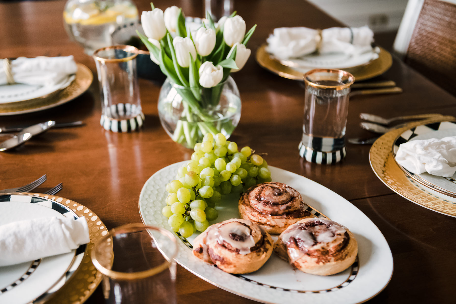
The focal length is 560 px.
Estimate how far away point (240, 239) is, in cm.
74.5
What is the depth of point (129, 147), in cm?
102.6
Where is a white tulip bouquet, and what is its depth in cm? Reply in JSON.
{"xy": [195, 62], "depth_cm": 93.2}
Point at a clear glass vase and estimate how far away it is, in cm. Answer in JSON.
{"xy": [198, 111], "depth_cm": 97.2}
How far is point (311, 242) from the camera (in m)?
0.75
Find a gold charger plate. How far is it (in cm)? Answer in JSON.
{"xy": [355, 71], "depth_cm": 126.3}
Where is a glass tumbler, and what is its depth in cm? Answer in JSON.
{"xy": [325, 115], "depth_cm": 94.4}
